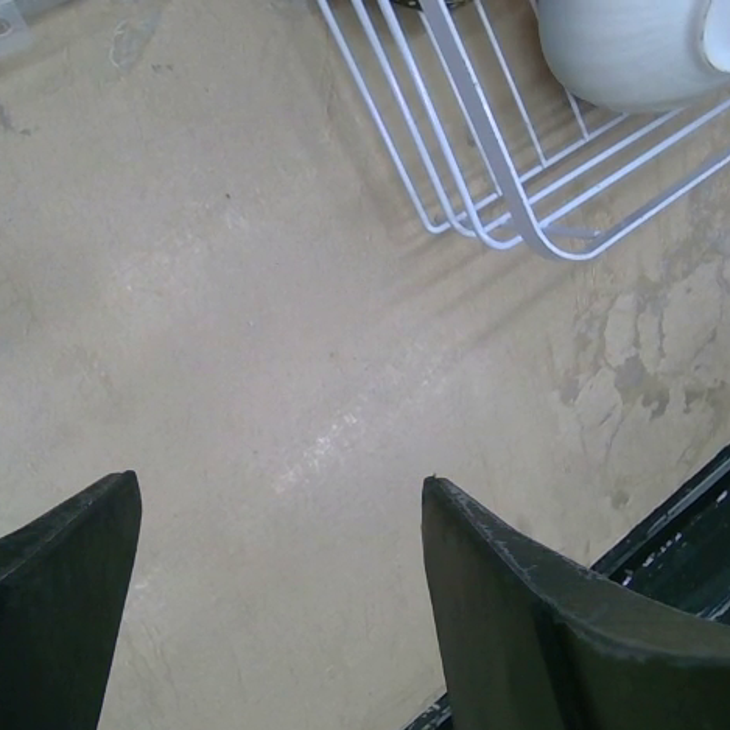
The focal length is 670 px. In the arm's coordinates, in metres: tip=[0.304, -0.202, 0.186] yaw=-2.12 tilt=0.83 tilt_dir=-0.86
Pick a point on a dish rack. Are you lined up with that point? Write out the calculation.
Dish rack: at (470, 112)
Going straight down, the gripper lands at: (175, 406)
Offset right in the image: about 0.093 m
Offset up in the image: about 0.114 m
Image right, in the arm's axes = (cos(yaw), sin(yaw)) = (cos(-2.12), sin(-2.12)) = (-0.522, -0.853)
Image up, in the arm's axes = (-sin(yaw), cos(yaw)) = (0.853, -0.522)
Move = offset right * image right + offset up * image up = 0.093 * (-0.522, -0.853) + 0.114 * (0.853, -0.522) = (0.049, -0.139) m
Target = tip + move = (0.304, -0.202) + (0.049, -0.139) = (0.353, -0.341) m
Distance to move = sqrt(0.049^2 + (-0.139)^2) = 0.147 m
Lined up (within 0.02 m)? 0.147 >= 0.02, so no
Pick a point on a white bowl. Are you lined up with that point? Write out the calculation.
White bowl: at (640, 53)
Going straight down, the gripper lands at: (175, 406)
Offset right in the image: about 0.180 m
Offset up in the image: about 0.151 m
Image right, in the arm's axes = (cos(yaw), sin(yaw)) = (cos(-2.12), sin(-2.12)) = (-0.522, -0.853)
Image up, in the arm's axes = (-sin(yaw), cos(yaw)) = (0.853, -0.522)
Move = offset right * image right + offset up * image up = 0.180 * (-0.522, -0.853) + 0.151 * (0.853, -0.522) = (0.035, -0.232) m
Target = tip + move = (0.304, -0.202) + (0.035, -0.232) = (0.339, -0.434) m
Distance to move = sqrt(0.035^2 + (-0.232)^2) = 0.235 m
Lined up (within 0.02 m)? 0.235 >= 0.02, so no
